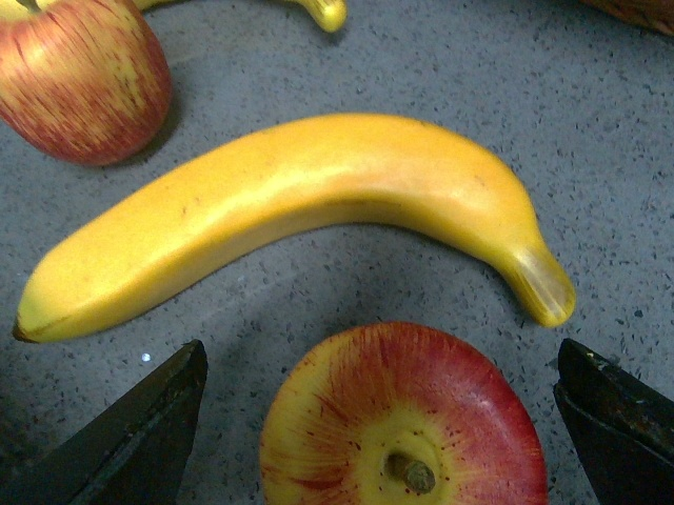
If this were one lens of a stereo pair, which would show the larger disparity between left and right images: the gripped apple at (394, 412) or the banana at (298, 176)?
[A] the banana
[B] the gripped apple

B

Which of the banana or the gripped apple leaves more empty space between itself and the bottom of the image?
[A] the banana
[B] the gripped apple

A

